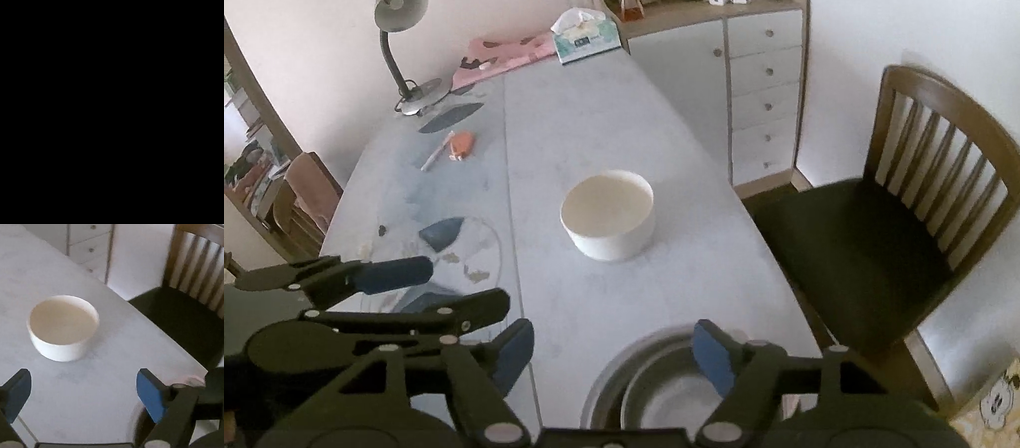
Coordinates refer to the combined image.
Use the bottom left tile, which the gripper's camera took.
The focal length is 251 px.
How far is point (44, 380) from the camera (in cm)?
38.8
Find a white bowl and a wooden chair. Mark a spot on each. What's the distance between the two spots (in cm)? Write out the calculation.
White bowl: at (63, 326), depth ≈ 44.7 cm
Wooden chair: at (214, 285), depth ≈ 98.4 cm
Difference across the image ≈ 62.1 cm
Depth difference = 98.4 - 44.7 = 53.7 cm
Total distance = √(difference across the image² + depth difference²) = √(62.1² + 53.7²) = 82.1 cm
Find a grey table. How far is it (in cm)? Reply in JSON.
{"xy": [7, 265], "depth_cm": 60.6}
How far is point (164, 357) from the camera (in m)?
0.43
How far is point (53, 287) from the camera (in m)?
0.55
